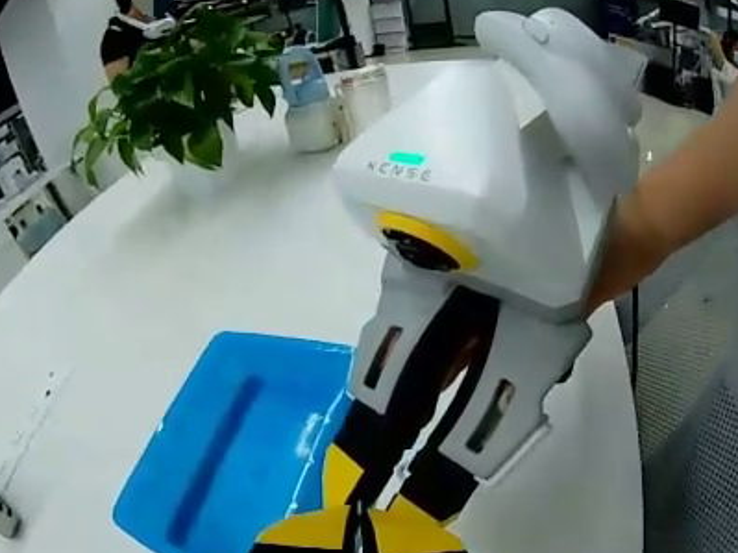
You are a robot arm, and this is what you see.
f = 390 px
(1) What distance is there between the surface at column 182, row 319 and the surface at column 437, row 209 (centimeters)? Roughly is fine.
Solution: It comes to 40cm.
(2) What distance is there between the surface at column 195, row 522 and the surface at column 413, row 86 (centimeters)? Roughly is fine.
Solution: It comes to 112cm.
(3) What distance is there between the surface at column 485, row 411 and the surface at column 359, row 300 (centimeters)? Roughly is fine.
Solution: It comes to 25cm.
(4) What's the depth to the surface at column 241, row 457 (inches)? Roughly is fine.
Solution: About 10in.
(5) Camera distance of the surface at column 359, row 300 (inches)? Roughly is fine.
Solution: Maybe 15in.
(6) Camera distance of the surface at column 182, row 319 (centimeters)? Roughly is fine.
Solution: 40cm or so.
